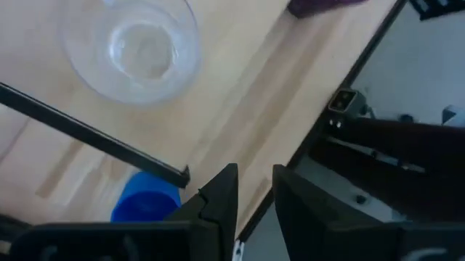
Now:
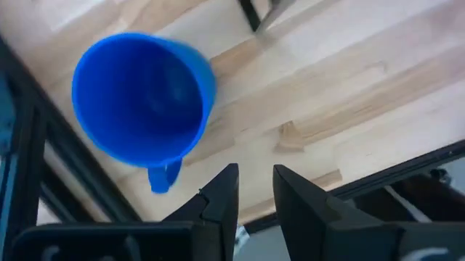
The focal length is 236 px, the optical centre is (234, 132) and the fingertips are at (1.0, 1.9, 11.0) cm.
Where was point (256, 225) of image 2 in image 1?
[244, 235]
